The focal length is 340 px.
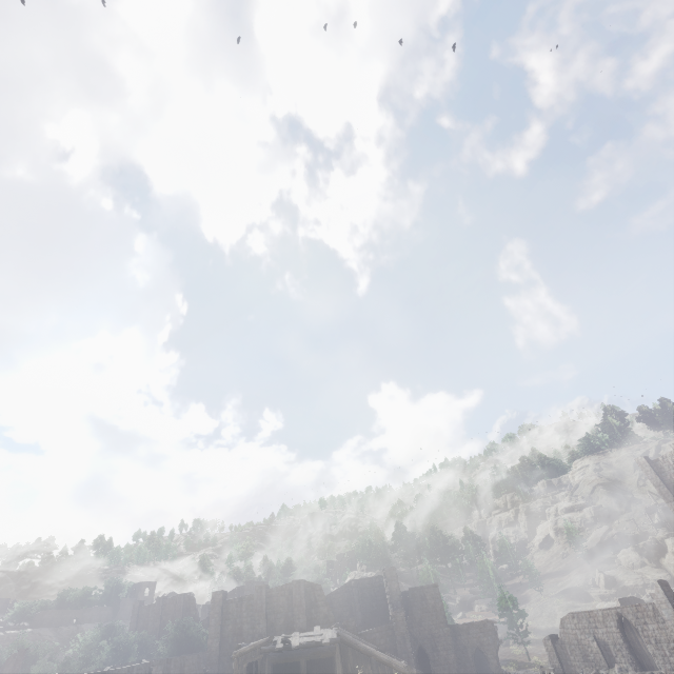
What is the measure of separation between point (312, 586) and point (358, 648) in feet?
46.2

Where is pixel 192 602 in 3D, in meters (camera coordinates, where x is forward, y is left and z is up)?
(56.31, 24.20, -44.43)

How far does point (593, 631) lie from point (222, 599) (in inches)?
1499

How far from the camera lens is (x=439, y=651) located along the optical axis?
1638 inches

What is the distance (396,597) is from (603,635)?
19802 millimetres

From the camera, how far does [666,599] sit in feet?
93.2

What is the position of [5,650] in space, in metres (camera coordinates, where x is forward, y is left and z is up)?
(59.62, 58.60, -55.43)

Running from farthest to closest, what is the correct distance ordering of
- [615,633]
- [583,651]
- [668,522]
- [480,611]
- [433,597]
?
1. [480,611]
2. [668,522]
3. [433,597]
4. [583,651]
5. [615,633]

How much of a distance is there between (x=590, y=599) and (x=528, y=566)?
36.4 feet

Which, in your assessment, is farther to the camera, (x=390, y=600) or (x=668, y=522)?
(x=668, y=522)

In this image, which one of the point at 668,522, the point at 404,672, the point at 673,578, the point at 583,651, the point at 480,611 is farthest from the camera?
the point at 480,611

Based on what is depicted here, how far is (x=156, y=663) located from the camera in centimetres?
2727

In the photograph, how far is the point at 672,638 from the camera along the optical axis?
27906 millimetres

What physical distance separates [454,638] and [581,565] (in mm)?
54832

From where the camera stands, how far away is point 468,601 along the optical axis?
79.2 m

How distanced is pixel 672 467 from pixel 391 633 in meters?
42.3

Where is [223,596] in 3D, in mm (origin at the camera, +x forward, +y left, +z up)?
(37594, 12629, -28959)

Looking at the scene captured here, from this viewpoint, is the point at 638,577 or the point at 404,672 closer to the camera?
the point at 404,672

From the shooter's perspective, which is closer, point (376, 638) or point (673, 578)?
point (376, 638)

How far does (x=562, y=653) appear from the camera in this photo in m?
35.4

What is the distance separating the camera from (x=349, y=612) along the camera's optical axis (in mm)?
42188

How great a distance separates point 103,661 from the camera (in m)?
46.2

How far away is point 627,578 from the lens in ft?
199
